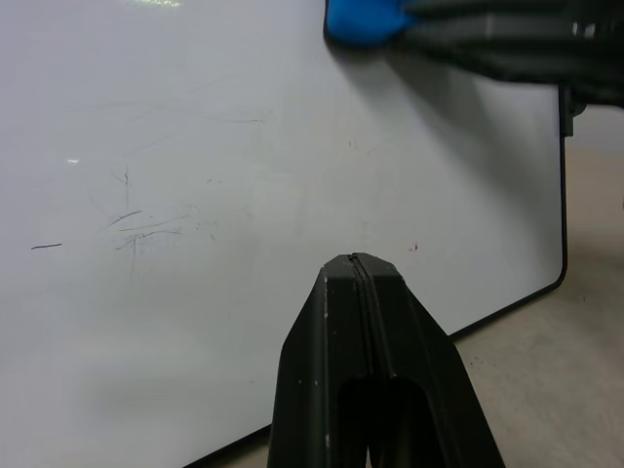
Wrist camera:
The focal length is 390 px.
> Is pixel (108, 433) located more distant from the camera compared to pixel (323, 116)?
nope
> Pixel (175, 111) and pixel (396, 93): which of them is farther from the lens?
pixel (396, 93)
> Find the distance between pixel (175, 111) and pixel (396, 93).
0.091 metres
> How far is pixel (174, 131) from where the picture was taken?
0.122 metres
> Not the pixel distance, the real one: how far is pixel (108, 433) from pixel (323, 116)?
0.129 metres
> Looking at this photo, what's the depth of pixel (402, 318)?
0.068 metres
